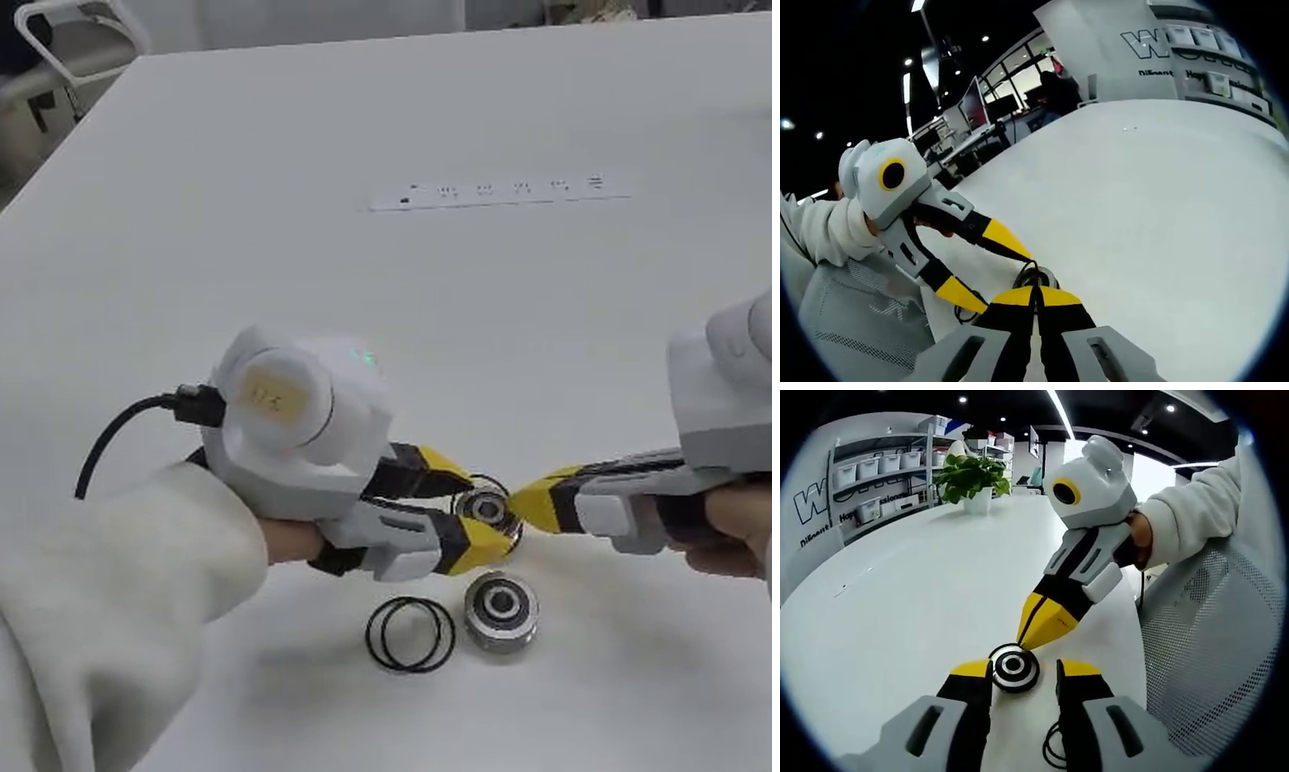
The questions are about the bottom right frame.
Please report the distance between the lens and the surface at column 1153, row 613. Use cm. 21.4 centimeters, roughly.
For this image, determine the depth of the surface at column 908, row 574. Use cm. Looks like 27.3 centimeters.
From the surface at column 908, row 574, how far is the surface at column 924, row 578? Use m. My estimate is 0.052 meters.
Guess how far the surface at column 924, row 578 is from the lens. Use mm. Maybe 263 millimeters.
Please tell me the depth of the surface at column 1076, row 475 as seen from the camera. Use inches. 4.4 inches, roughly.
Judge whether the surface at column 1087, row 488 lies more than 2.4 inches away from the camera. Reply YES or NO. YES.
